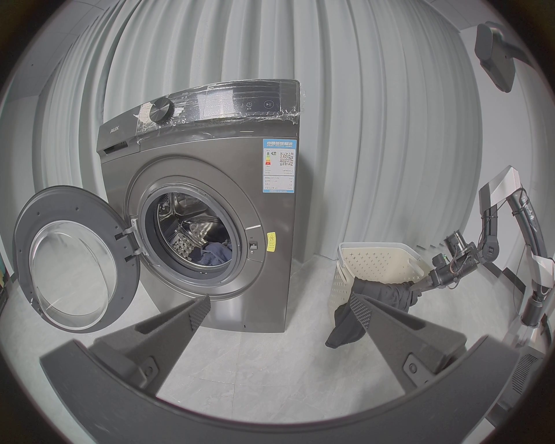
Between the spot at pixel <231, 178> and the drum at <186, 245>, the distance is 55 cm.
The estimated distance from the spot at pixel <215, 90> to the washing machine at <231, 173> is 18 cm.
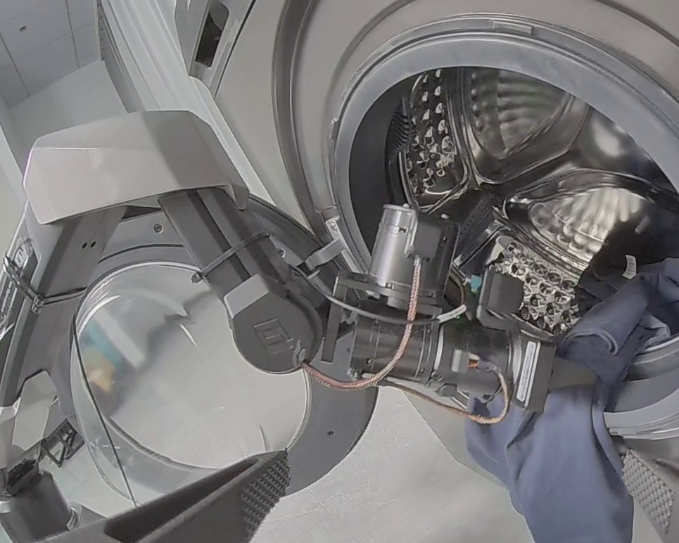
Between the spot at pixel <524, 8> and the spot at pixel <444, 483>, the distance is 73 cm.
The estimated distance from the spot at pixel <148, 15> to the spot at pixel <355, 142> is 178 cm.
